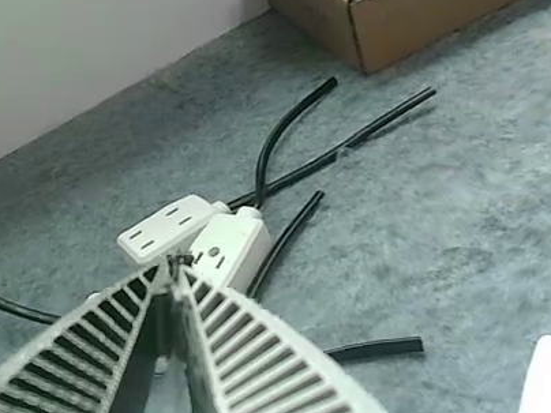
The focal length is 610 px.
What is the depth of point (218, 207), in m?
0.305
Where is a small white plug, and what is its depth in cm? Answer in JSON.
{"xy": [233, 246], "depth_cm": 27.0}
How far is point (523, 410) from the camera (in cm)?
17.6
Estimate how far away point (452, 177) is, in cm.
28.0
